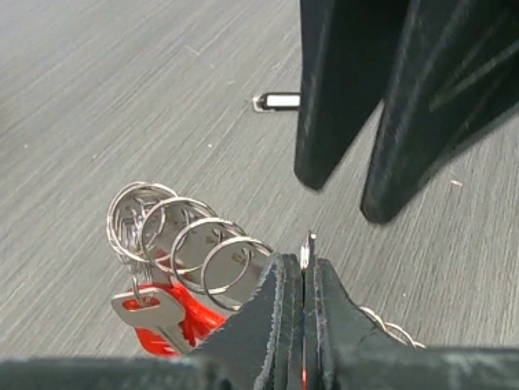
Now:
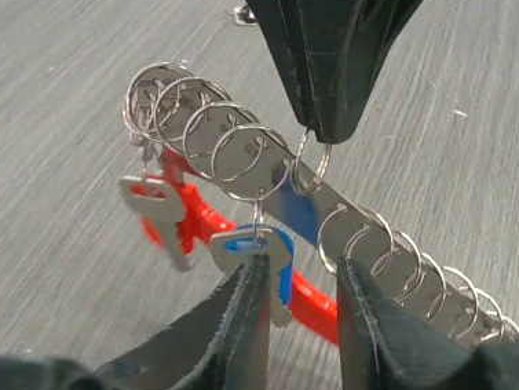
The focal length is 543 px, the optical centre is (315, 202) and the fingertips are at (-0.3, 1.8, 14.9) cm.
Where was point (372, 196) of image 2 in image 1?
[376, 259]
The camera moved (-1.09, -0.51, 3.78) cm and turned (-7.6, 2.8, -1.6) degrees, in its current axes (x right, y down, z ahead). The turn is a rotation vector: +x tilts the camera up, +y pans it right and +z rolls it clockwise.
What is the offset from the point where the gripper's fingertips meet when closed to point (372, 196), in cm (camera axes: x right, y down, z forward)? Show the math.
Match in image 1: (376, 259)
Lens distortion: small
With the camera's turn undone = (376, 259) rotated by (7.6, -2.8, 1.6) degrees = (348, 188)
Parallax in x = 348 - 372 = -24 px
Pixels from centre = 348 - 315 = 33 px
Depth = (focal length × move right - pixels from centre × move ahead) / parallax = (543 × (-1.09) - 33 × 3.78) / (-24) = (-591.87 - 124.74) / (-24) = -716.61 / (-24) = 29.9 cm
Right of the camera = (x - centre x) × depth / focal length = (372 - 315) × 29.9 / 543 = 3.1 cm
Down from the camera = (y - centre y) × depth / focal length = (196 - 202) × 29.9 / 543 = -0.3 cm
Offset = (right, down, depth) - fingertips = (3.1, -0.3, 29.9) - (-0.3, 1.8, 14.9) = (3.4, -2.1, 15.0) cm
Would the fingertips close on that exact spot? no
